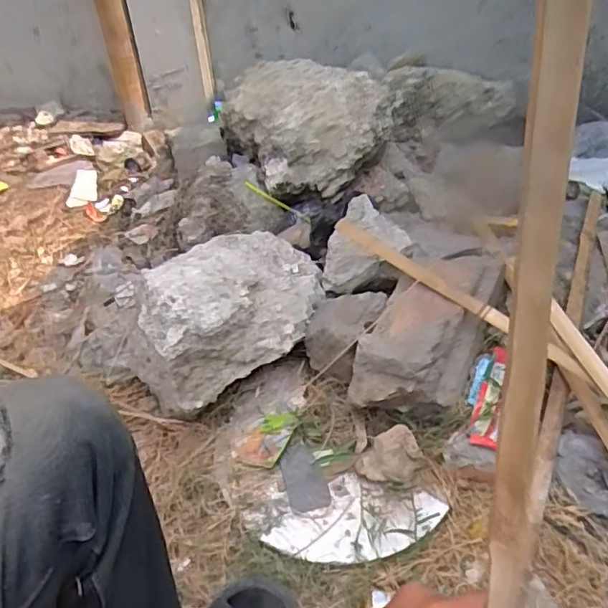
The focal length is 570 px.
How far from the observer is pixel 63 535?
370mm

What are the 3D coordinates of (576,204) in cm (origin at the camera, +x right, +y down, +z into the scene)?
(56.2, -20.4, 117.0)

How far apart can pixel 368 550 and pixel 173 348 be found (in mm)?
385

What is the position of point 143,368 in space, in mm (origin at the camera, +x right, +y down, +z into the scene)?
(-251, 102, 891)

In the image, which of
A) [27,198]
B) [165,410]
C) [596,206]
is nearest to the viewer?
[165,410]

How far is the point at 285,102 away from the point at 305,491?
79.3 cm

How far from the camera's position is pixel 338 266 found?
102.2 cm

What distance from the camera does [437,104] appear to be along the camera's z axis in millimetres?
1424

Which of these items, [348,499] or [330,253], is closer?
[348,499]

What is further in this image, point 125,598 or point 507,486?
point 125,598

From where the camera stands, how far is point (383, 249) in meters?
1.006

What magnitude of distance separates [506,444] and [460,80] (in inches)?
51.40

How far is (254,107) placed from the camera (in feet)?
4.088

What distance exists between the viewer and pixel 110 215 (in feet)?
4.444

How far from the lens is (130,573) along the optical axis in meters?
0.479

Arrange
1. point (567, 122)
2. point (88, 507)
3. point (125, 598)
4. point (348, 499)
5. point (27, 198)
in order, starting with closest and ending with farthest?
1. point (567, 122)
2. point (88, 507)
3. point (125, 598)
4. point (348, 499)
5. point (27, 198)

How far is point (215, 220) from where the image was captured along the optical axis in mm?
1158

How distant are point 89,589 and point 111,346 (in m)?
0.632

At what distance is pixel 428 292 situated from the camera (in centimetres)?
89.9

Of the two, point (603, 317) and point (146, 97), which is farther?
point (146, 97)

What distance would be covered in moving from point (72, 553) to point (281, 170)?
2.992ft

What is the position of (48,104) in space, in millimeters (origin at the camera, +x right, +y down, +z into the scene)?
(-719, -562, 1598)

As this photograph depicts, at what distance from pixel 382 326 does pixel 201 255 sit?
1.071ft
